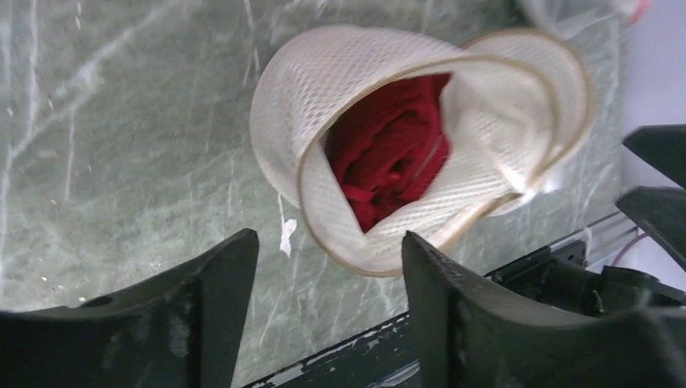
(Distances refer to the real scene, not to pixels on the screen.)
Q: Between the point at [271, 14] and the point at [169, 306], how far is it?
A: The Euclidean distance from the point at [169, 306] to the point at [271, 14] measures 10 in.
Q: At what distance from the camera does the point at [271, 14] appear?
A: The range from the camera to the point at [271, 14] is 11 in.
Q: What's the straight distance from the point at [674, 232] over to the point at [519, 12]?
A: Straight-line distance, the point at [674, 232] to the point at [519, 12]: 14 in.
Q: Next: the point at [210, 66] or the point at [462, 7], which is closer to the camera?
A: Looking at the point at [210, 66] and the point at [462, 7], what sits nearer the lens is the point at [210, 66].
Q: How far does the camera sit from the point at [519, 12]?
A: The distance from the camera to the point at [519, 12] is 17 in.
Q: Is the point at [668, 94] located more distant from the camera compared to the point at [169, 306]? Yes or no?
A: Yes
